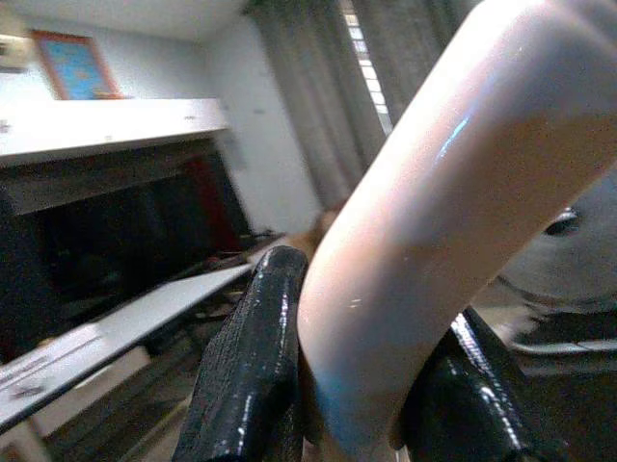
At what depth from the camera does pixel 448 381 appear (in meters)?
0.06

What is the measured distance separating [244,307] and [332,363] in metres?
0.02

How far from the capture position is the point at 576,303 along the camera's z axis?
901 millimetres

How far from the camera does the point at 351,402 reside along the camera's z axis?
6.2cm

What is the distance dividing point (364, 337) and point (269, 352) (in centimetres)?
1.4

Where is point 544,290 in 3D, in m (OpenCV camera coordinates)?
(0.561, 0.152, 0.932)

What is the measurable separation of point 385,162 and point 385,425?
0.141 ft

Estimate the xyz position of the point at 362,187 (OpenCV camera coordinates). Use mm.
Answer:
(9, -6, 63)

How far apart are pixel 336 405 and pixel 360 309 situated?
0.055 feet

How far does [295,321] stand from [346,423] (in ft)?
0.06

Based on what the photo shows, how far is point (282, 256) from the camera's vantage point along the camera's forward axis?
7.5 centimetres

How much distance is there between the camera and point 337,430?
0.209 ft

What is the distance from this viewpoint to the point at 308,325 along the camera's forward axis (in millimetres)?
63

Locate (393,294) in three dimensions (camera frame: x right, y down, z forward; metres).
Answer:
(0.012, 0.010, 0.057)

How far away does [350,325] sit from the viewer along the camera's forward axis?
5.9cm

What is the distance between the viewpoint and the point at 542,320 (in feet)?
3.17

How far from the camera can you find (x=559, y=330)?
3.327ft
